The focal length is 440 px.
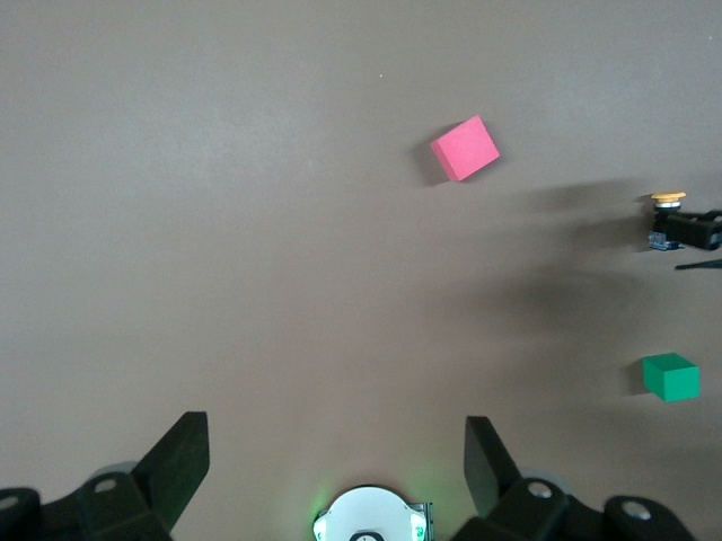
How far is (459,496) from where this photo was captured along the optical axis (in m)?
0.724

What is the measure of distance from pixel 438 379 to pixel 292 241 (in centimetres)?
30.6

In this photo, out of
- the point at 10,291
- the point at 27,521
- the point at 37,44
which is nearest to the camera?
the point at 27,521

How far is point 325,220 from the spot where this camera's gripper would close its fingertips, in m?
0.484

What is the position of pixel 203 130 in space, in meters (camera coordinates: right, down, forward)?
(-0.222, -0.200, 0.599)

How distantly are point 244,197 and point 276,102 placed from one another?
138 millimetres

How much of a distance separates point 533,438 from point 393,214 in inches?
16.77

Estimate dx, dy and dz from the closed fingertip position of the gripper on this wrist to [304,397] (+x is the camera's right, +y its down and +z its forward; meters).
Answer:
(-0.085, 0.129, 0.521)

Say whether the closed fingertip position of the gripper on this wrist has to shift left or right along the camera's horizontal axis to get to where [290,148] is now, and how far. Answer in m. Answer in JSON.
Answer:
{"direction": "left", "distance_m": 0.092}

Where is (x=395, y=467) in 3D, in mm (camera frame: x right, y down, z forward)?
(50, 314, 713)

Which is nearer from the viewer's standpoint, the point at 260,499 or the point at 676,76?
the point at 676,76

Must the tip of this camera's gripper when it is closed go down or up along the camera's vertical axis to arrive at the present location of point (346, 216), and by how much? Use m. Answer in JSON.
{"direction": "up", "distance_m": 0.145}

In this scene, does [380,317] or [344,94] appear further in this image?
[380,317]

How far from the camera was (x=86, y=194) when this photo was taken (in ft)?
2.029

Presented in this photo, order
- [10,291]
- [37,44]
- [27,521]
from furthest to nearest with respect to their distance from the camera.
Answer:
[10,291], [37,44], [27,521]

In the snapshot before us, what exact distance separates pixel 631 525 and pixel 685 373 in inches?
26.42

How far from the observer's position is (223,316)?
2.156ft

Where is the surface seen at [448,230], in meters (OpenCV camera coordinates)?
(0.120, -0.064, 0.627)

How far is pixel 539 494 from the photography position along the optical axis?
10.2cm

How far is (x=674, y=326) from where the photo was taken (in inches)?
25.86

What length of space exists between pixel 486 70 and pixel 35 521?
631 millimetres

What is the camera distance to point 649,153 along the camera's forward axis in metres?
0.603

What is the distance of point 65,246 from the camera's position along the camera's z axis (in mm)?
635

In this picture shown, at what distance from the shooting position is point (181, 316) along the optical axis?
65.8cm

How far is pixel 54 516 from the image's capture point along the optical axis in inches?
3.96

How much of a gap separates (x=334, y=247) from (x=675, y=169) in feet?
1.614

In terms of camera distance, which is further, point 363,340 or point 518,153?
point 363,340
